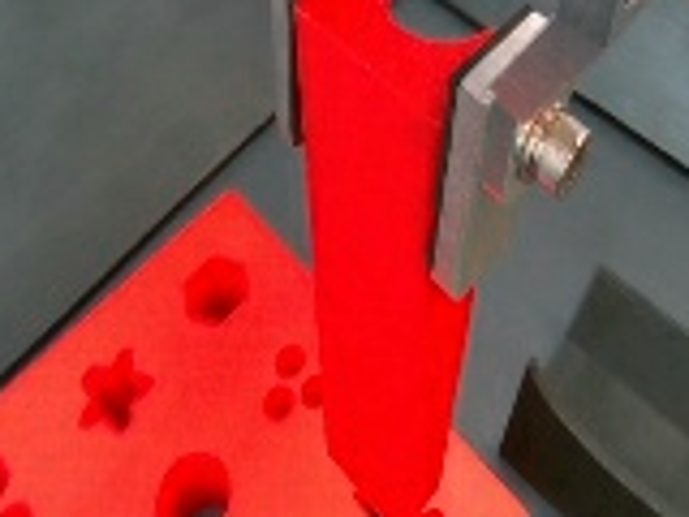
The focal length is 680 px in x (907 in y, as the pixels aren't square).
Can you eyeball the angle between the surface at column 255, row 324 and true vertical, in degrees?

90 deg

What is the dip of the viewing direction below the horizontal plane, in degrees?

51 deg

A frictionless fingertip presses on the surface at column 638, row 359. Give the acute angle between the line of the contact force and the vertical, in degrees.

51 deg

